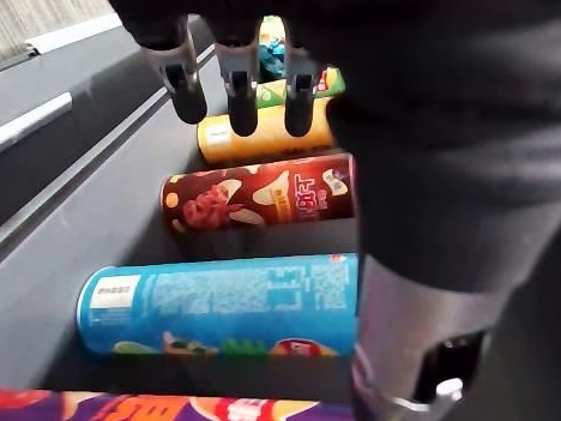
Less than 50 mm from the camera: is that where the point at (427, 378) is?
Answer: no
distance the point at (223, 269) and the point at (384, 280)
(in mm)
Answer: approximately 169 mm
Does the point at (223, 269) appear deeper in the image than the point at (504, 289)?
Answer: yes
Less than 30 mm from the camera: is that where the point at (393, 283) is?
Answer: no
If I'm looking through this camera, how far away is the point at (384, 280) in mm?
Answer: approximately 69 mm
does the point at (405, 305) sit further than 150 mm away from the lens
Answer: no
Depth of the point at (380, 408) from the viewer in mm?
Answer: approximately 81 mm
